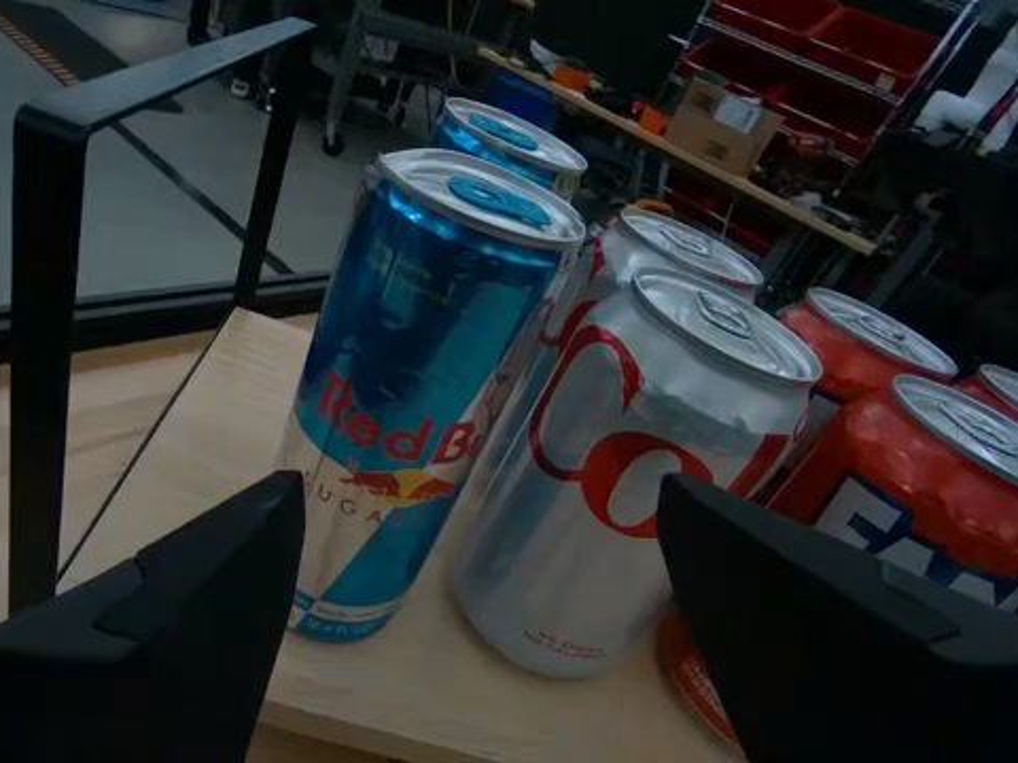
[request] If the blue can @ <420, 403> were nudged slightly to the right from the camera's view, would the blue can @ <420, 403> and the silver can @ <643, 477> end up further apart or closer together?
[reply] Closer together.
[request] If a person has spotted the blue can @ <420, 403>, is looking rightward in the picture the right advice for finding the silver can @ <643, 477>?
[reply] Yes.
